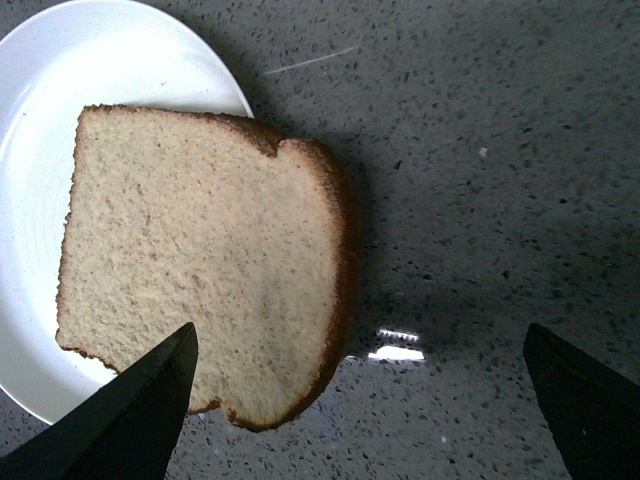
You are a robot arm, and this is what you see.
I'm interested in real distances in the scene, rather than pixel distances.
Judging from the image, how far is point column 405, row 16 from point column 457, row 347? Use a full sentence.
The segment joining point column 405, row 16 and point column 457, row 347 has a length of 118 mm.
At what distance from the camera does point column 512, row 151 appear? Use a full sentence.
The camera is separated from point column 512, row 151 by 130 mm.
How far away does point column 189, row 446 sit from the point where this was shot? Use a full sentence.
Relative to the camera, point column 189, row 446 sits at a depth of 175 mm.
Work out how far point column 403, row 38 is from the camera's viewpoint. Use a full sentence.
From where the picture was taken, point column 403, row 38 is about 140 mm away.
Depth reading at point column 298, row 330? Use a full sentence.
The distance between the lens and point column 298, row 330 is 119 mm.
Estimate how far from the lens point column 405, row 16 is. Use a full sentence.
From the lens, point column 405, row 16 is about 140 mm away.
